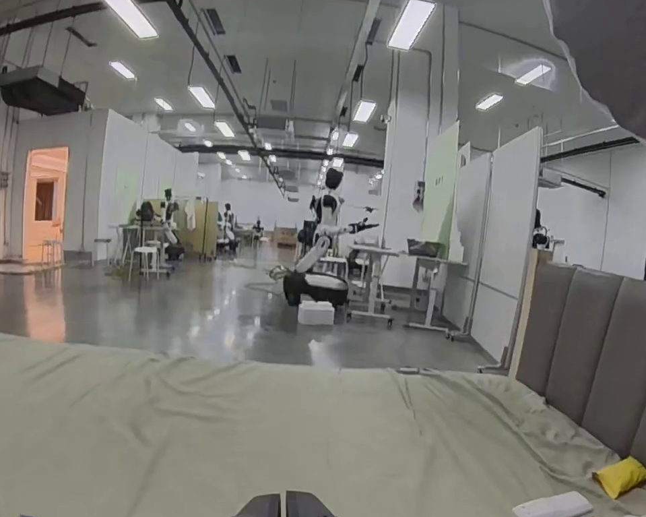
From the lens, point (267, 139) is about 757.4 centimeters away.
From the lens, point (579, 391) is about 72.1 centimeters away.
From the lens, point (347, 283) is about 427.8 centimeters away.
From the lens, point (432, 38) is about 576.1 centimeters away.
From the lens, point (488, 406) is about 79.0 centimeters away.
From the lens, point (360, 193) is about 722.4 centimeters away.
